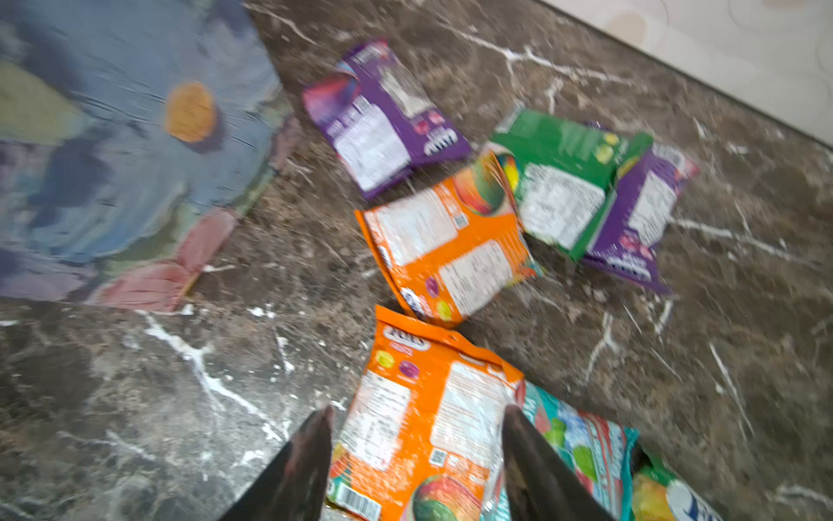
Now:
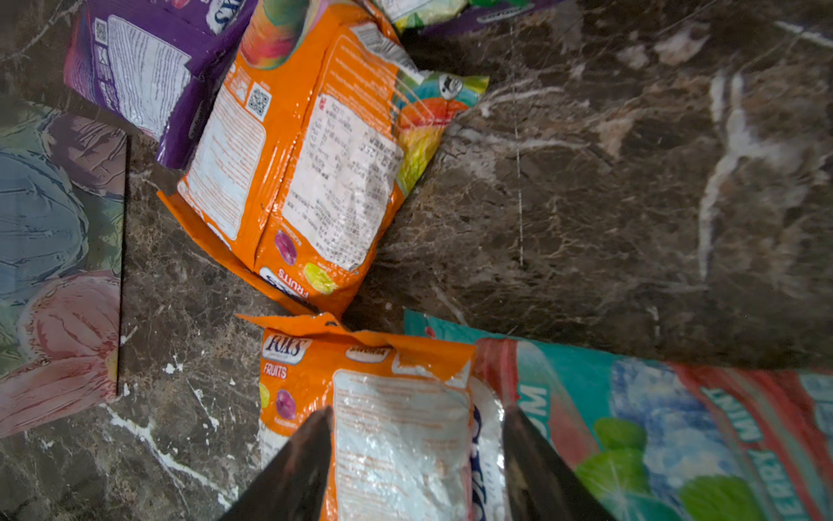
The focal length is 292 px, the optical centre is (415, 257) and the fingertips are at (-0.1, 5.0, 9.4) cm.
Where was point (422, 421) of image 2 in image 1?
[495, 397]
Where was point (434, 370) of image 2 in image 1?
[506, 377]
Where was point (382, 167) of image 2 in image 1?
[504, 282]
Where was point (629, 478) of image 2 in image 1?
[559, 441]
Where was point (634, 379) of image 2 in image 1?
[565, 408]
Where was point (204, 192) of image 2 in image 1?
[394, 232]
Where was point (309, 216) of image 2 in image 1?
[455, 280]
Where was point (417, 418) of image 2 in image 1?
[493, 395]
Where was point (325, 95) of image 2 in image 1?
[496, 242]
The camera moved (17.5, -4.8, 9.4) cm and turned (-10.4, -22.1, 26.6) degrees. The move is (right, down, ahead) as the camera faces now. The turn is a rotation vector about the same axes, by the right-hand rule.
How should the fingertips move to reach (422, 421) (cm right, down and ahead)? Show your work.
Same point in image 1: (495, 397)
Lens distortion: small
Corrected for the turn = (495, 397) rotated by (10.4, 22.1, -26.6) degrees = (682, 276)
Disparity in x = 682 − 422 = 260 px
Pixels from centre = 682 − 415 = 267 px
Depth = (focal length × move right − pixels from centre × move ahead) / disparity = (292 × 17.5 − 267 × 9.4) / 260 = (5110 − 2509.8) / 260 = 2600.2 / 260 = 10.0 cm
Right of the camera ≈ 0.2 cm
Down from the camera ≈ 5.3 cm
Offset = (right, down, depth) − fingertips = (0.2, 5.3, 10.0) − (-0.1, 5.0, 9.4) = (0.3, 0.3, 0.6) cm
Between the fingers? yes
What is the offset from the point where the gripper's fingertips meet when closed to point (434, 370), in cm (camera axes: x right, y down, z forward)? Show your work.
Same point in image 1: (506, 377)
Lens distortion: small
Corrected for the turn = (506, 377) rotated by (10.4, 22.1, -26.6) degrees = (688, 250)
Disparity in x = 688 − 434 = 254 px
Pixels from centre = 688 − 415 = 273 px
Depth = (focal length × move right − pixels from centre × move ahead) / disparity = (292 × 17.5 − 273 × 9.4) / 254 = (5110 − 2566.2) / 254 = 2543.8 / 254 = 10.0 cm
Right of the camera ≈ 0.6 cm
Down from the camera ≈ 3.6 cm
Offset = (right, down, depth) − fingertips = (0.6, 3.6, 10.0) − (-0.1, 5.0, 9.4) = (0.7, -1.4, 0.6) cm
Between the fingers? maybe
